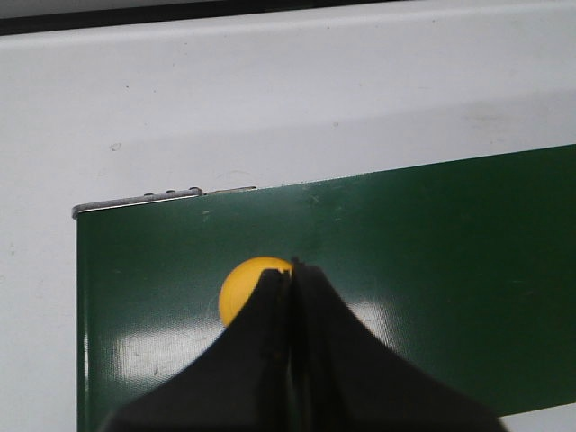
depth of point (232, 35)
about 39.4 cm
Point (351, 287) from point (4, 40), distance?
about 36.4 cm
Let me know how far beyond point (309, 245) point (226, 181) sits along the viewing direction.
about 8.1 cm
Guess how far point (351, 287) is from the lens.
about 26.1 cm
